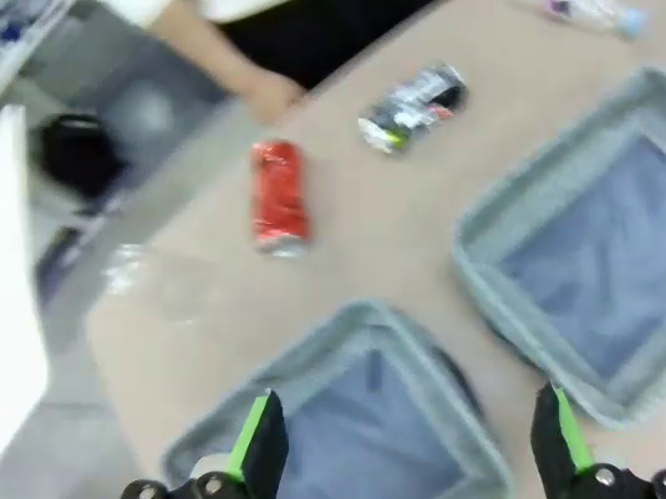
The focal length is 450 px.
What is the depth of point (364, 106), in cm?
51.1
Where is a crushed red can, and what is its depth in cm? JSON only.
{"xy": [280, 220], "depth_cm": 45.9}
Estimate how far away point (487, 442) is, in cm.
32.6
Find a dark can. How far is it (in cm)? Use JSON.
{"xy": [423, 102], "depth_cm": 44.8}
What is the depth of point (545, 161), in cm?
36.9
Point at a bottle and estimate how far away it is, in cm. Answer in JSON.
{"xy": [568, 0], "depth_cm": 42.0}
